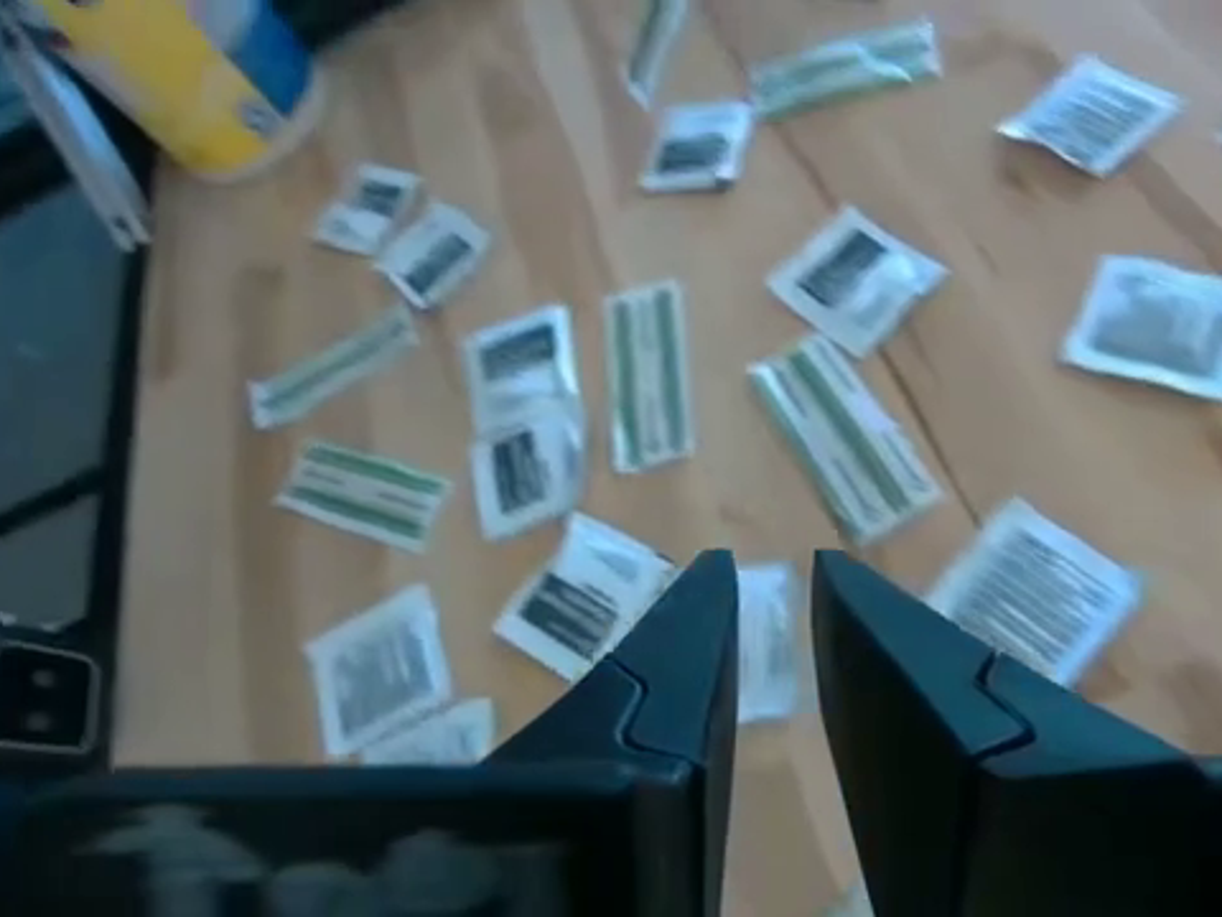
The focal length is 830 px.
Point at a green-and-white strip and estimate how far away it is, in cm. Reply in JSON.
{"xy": [854, 449], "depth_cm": 30.7}
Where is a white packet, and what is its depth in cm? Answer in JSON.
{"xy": [1164, 332], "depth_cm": 29.2}
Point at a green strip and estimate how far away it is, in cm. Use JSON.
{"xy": [367, 467], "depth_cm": 37.7}
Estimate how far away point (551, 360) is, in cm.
37.2
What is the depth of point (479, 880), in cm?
3.4
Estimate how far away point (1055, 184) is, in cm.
33.5
